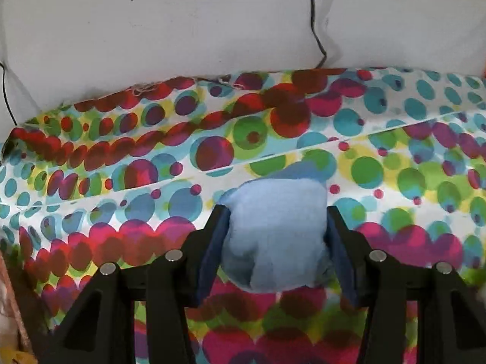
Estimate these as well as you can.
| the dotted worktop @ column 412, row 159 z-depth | 15 centimetres |
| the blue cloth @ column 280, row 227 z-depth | 10 centimetres |
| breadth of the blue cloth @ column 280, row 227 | 5 centimetres |
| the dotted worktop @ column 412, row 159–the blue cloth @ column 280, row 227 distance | 12 centimetres |
